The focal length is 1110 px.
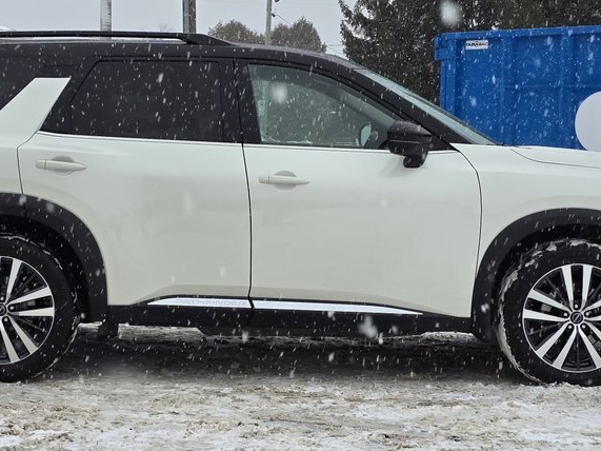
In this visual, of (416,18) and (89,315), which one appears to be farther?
(416,18)

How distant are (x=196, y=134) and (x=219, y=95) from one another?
248mm

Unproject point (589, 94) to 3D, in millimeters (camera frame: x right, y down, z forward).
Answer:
(3448, -1564, 13328)

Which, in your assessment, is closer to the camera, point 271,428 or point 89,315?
point 271,428

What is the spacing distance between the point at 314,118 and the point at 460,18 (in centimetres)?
3059

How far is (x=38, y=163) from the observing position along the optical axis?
5.71m

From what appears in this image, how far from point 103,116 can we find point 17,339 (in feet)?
4.11

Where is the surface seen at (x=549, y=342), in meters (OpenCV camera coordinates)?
(1.27, 0.60, 5.71)

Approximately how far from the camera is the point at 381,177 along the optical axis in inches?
222

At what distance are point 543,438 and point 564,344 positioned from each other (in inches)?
43.8

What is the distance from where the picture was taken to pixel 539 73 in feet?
44.6

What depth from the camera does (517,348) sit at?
5.70 meters

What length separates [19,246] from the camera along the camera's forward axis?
5638 millimetres

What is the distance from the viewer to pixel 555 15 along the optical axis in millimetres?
29402

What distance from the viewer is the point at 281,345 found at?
23.4 feet

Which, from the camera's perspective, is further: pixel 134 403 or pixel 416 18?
pixel 416 18

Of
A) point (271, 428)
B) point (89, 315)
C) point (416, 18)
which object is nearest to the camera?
point (271, 428)

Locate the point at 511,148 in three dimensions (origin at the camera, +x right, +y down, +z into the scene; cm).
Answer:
(111, -41, 587)

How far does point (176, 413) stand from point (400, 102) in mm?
1998

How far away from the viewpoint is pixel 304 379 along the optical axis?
6.04 metres

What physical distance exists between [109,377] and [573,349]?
8.09ft

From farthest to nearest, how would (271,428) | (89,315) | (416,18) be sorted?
1. (416,18)
2. (89,315)
3. (271,428)

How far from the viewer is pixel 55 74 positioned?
5.89 m
